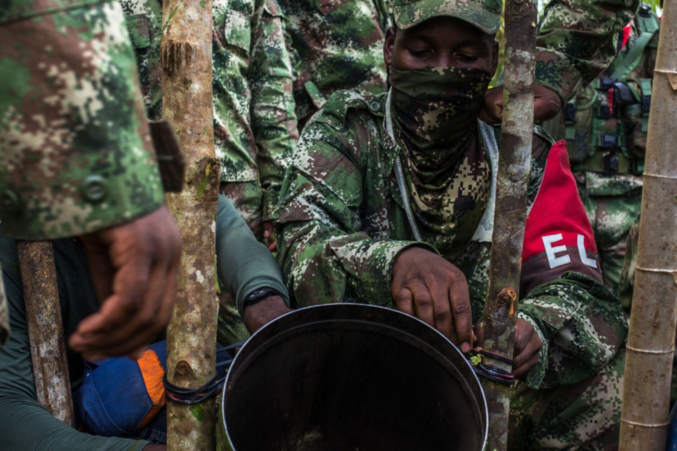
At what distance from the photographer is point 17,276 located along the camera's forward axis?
2.90 metres

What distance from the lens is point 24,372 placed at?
2.86 meters

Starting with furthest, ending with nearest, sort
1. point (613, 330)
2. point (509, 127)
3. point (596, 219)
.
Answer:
point (596, 219), point (613, 330), point (509, 127)

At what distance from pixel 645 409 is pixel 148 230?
123 cm

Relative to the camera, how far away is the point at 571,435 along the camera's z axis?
2.87 metres

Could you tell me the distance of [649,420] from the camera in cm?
201

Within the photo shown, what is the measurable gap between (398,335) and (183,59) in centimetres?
84

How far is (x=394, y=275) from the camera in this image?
102 inches

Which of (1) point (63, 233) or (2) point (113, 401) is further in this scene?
(2) point (113, 401)

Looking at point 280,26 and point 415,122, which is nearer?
point 415,122

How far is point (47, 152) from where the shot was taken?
1151 mm

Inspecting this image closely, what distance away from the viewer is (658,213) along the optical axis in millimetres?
1951

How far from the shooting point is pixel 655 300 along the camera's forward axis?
6.43ft

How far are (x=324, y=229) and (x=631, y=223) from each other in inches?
50.6

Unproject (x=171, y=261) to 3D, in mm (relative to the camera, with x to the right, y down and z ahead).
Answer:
(-204, 45, 1233)

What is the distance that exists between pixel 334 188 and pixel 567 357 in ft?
2.88

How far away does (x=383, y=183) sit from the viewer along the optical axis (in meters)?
3.24

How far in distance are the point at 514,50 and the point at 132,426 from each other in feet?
5.12

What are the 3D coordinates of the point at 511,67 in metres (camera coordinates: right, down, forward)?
(0.38, -0.34, 2.16)

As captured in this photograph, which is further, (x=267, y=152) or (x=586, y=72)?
(x=267, y=152)

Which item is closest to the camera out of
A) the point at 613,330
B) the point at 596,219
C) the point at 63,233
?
the point at 63,233

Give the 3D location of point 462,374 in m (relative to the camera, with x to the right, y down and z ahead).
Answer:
(0.28, 0.34, 2.22)

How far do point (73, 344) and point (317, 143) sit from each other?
205 cm
